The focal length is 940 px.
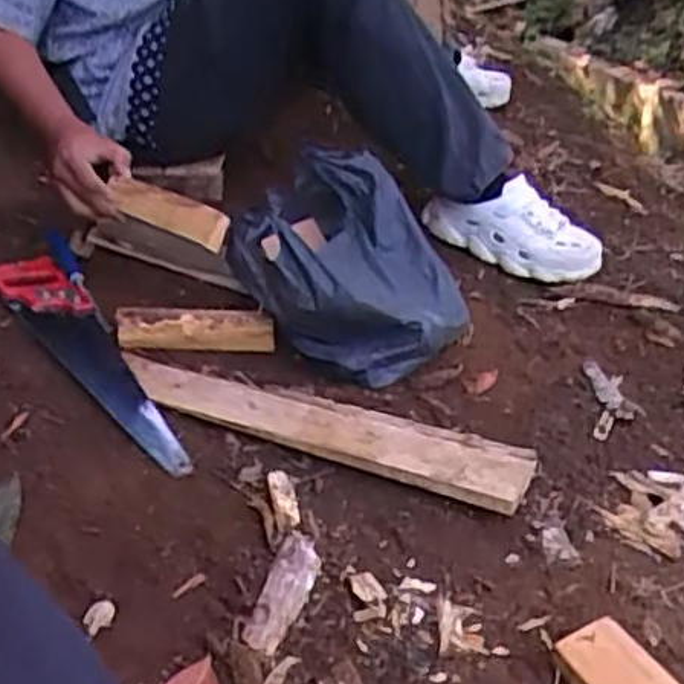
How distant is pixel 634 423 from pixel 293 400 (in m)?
0.377

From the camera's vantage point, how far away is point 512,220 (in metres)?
1.333

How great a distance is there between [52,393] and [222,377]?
19.6 centimetres

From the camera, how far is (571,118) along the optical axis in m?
2.113

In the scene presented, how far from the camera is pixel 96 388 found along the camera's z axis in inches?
42.61

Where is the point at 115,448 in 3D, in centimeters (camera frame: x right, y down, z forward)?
(-24.5, 11.5, 100.8)

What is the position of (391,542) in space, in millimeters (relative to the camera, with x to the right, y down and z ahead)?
(48, 193, 888)

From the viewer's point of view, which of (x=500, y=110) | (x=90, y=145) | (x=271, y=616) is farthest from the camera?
(x=500, y=110)

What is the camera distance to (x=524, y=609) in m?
0.798

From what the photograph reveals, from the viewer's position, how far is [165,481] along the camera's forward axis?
96.8 centimetres

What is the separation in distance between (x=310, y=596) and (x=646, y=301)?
696mm

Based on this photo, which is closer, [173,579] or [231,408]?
[173,579]

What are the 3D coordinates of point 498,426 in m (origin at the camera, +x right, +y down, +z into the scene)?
(0.172, 0.094, 1.025)

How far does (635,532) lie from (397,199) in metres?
0.512

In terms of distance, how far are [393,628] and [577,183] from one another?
1.115m

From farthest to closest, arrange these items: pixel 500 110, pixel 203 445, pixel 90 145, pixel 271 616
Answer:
1. pixel 500 110
2. pixel 90 145
3. pixel 203 445
4. pixel 271 616

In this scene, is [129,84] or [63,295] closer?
[63,295]

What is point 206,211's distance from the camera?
3.611 feet

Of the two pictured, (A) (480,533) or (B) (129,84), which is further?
(B) (129,84)

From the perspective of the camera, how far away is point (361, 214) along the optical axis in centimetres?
117.9

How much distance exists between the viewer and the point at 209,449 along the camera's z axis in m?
1.017

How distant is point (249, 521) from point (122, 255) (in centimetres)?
57.4

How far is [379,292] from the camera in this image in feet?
3.638
